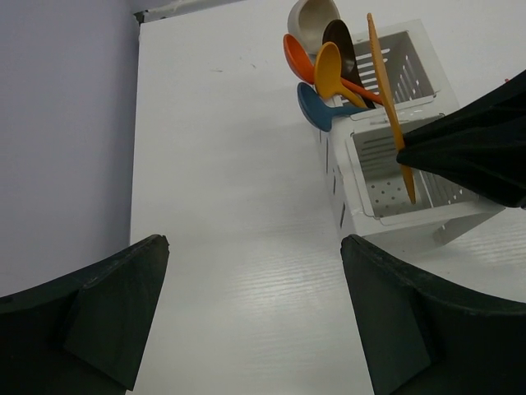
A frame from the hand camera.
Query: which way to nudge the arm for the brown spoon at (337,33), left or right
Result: Easy: right.
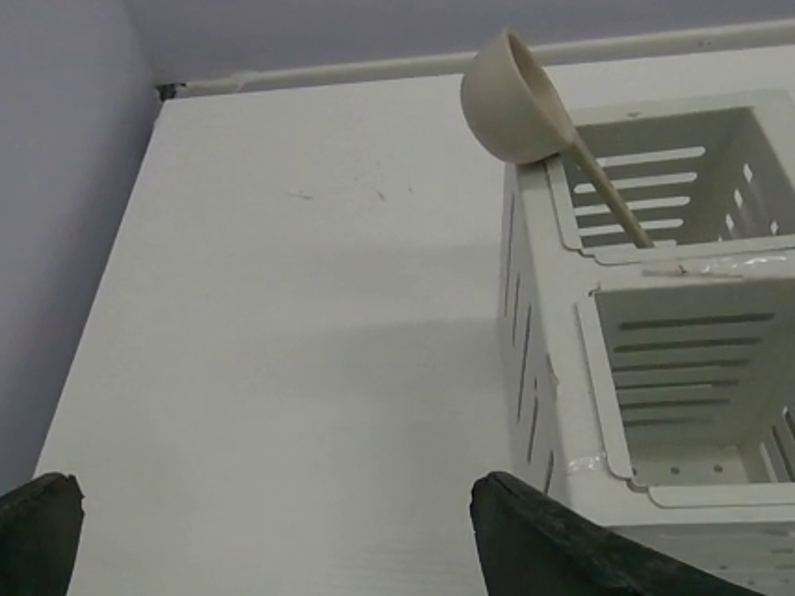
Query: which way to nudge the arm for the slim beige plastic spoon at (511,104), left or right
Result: Easy: right.
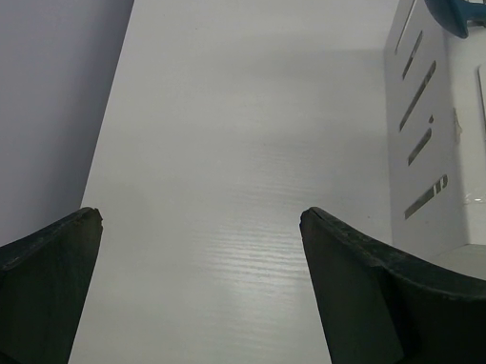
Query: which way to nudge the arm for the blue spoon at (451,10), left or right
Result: Easy: right.
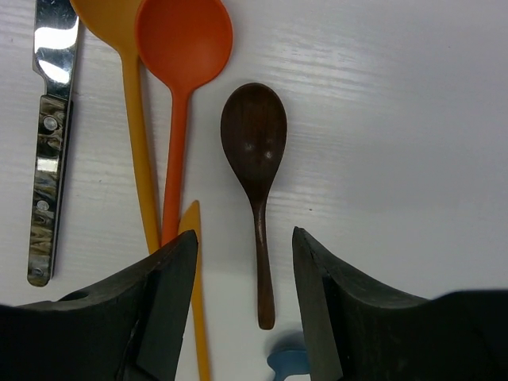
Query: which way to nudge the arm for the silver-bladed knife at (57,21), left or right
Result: Easy: left.
